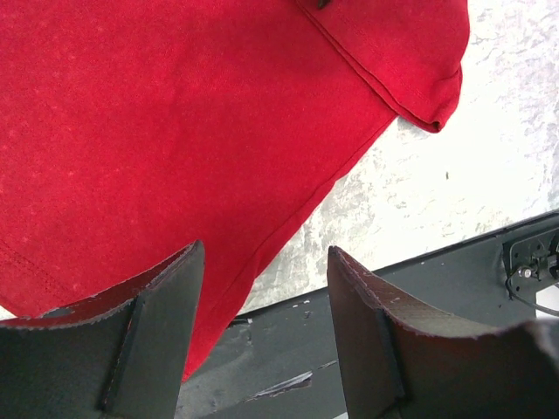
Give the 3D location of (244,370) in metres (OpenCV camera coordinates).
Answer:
(-0.027, 0.128, 0.275)

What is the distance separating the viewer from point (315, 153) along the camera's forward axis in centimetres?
28.1

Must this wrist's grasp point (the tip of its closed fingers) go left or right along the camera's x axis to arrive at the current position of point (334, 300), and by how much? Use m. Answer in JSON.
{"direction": "right", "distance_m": 0.028}

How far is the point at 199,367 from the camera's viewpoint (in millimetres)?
261

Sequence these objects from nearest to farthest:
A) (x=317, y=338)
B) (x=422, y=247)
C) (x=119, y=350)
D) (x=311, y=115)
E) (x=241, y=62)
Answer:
1. (x=119, y=350)
2. (x=241, y=62)
3. (x=311, y=115)
4. (x=317, y=338)
5. (x=422, y=247)

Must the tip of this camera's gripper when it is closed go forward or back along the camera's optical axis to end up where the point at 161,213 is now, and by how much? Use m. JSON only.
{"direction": "forward", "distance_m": 0.090}

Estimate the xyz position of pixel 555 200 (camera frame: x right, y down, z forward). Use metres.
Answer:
(0.342, -0.014, 0.417)

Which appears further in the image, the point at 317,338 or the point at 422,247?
the point at 422,247

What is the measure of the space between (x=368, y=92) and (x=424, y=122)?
6.0cm

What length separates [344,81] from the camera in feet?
0.93

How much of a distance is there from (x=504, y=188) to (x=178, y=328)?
396 mm

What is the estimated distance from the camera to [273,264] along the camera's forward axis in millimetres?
280

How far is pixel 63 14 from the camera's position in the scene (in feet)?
0.68

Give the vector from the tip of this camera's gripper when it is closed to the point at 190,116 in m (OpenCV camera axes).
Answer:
(-0.055, -0.084, 0.089)

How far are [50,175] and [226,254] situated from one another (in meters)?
0.13

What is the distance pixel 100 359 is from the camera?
0.07 metres

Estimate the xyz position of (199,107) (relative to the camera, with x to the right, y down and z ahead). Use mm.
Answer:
(-55, -73, 241)

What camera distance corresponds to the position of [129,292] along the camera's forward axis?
0.295 ft

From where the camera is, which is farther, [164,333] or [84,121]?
[84,121]

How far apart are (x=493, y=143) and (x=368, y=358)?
37.0 cm

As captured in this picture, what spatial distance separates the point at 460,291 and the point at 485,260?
47 millimetres

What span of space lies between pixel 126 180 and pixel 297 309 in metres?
0.17

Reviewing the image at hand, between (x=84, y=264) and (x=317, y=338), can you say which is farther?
(x=317, y=338)

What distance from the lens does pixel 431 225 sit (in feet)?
1.12

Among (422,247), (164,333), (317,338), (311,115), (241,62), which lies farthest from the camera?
(422,247)

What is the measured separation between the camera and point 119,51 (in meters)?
0.22

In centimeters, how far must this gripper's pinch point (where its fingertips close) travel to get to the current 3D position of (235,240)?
11.6
